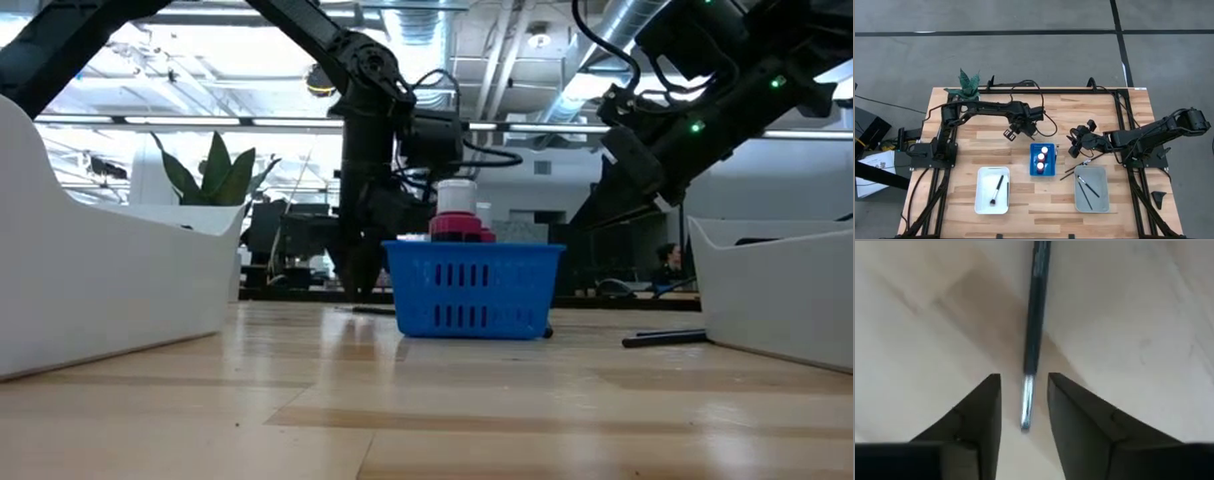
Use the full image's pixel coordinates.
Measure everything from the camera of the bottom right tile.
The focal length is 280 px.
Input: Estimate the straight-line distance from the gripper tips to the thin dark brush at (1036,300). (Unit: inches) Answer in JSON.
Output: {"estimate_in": 1.3}
